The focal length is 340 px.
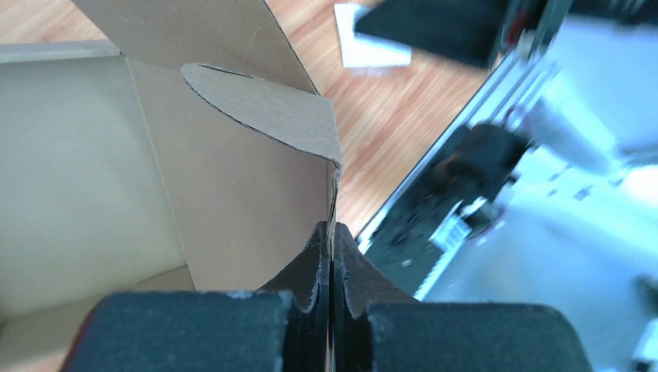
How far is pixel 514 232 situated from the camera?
0.53m

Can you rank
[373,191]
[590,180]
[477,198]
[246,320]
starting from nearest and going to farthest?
[246,320], [477,198], [373,191], [590,180]

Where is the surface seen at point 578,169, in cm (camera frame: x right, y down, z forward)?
(42.8, -3.5, 58.3)

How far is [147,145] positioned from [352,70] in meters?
0.30

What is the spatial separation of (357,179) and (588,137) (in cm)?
44.9

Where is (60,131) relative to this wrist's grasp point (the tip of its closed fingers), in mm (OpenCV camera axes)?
(-218, -64, 115)

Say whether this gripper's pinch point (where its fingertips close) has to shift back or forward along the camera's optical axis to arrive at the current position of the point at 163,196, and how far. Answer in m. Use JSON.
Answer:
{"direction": "forward", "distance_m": 0.183}

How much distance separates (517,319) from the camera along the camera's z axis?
0.105 feet

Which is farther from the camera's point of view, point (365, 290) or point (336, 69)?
point (336, 69)

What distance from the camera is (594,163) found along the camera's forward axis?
0.59 m

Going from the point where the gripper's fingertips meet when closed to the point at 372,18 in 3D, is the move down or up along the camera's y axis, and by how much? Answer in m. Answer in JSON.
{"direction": "up", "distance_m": 0.109}

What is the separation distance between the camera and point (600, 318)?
55.5 centimetres

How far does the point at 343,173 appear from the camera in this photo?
0.47 m

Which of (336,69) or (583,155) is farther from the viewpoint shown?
(583,155)

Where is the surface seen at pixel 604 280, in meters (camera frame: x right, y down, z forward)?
(0.459, 0.155, 0.565)

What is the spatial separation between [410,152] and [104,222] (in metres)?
0.39

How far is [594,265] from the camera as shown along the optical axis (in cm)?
56.4

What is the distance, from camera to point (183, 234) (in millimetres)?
350

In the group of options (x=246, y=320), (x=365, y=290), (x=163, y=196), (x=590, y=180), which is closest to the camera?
(x=246, y=320)

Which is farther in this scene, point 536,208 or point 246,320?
point 536,208

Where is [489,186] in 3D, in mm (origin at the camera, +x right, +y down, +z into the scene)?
(174, -3, 376)

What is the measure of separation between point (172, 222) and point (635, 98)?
697 mm

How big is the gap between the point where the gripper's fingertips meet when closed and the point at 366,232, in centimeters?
32.8

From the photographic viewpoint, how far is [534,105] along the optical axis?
22.51 inches

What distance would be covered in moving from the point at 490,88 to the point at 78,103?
55.2 centimetres

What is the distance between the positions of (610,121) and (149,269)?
29.69 inches

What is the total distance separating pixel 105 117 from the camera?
10.82 inches
